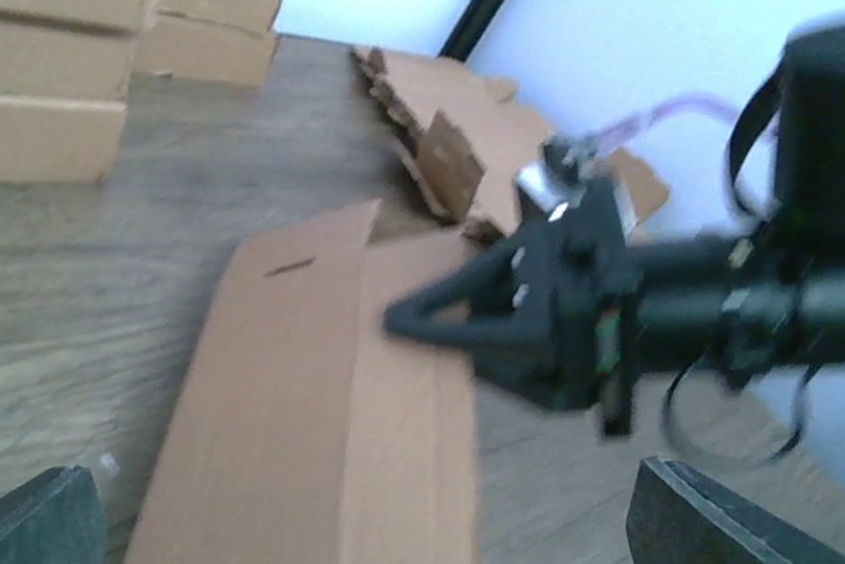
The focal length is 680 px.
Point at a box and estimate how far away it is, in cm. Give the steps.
Pixel: (181, 47)
Edges: (201, 80), (209, 22)
Span in pixels = √((209 − 201)² + (80 − 22)²) = 59 px
Actual span ≈ 5.2 cm
Depth = focal length × actual span ÷ span in pixels = 680 × 5.2 ÷ 59 = 59.9 cm
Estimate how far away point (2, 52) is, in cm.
35.4
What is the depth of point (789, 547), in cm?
6.5
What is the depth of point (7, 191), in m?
0.412
